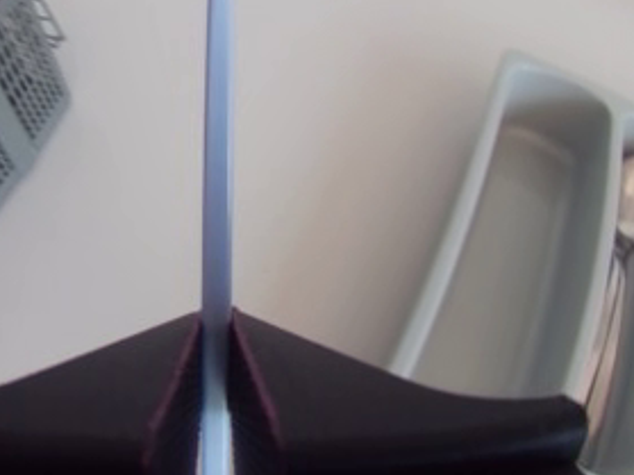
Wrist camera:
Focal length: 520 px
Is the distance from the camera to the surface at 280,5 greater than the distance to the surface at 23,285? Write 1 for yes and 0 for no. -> 1
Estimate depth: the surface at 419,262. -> 30.2 cm
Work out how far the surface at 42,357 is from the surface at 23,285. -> 5.1 cm
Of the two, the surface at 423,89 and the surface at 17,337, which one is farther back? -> The surface at 423,89
